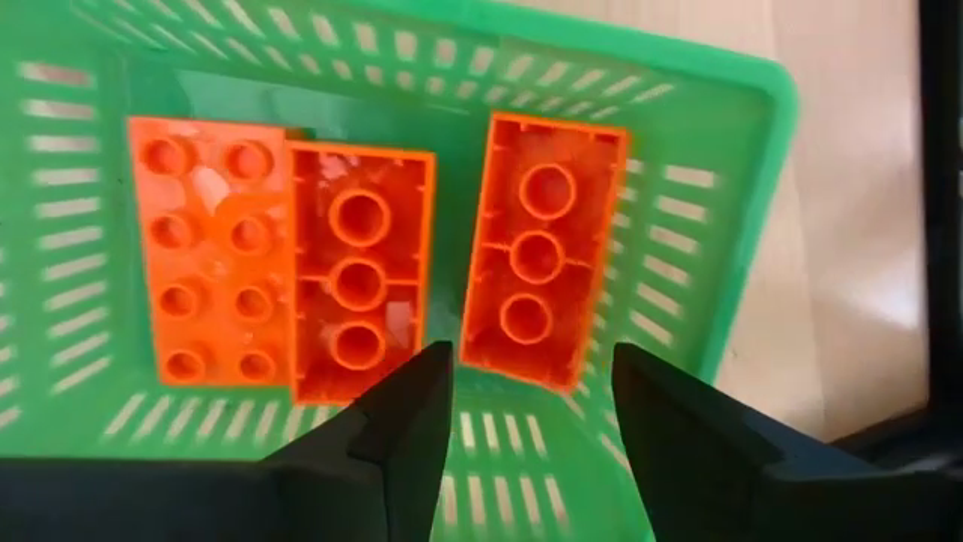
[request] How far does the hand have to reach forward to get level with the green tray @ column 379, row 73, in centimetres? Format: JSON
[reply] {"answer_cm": 2.9}
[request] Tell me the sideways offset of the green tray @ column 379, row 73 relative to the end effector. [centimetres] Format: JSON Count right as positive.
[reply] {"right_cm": -3.6}
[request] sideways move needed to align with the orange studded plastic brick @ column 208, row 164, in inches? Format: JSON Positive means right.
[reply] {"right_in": -2.9}
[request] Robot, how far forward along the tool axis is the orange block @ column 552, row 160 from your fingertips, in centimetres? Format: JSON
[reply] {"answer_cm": 1.9}
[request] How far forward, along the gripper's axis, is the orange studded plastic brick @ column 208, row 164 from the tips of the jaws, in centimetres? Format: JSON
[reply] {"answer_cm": 1.6}
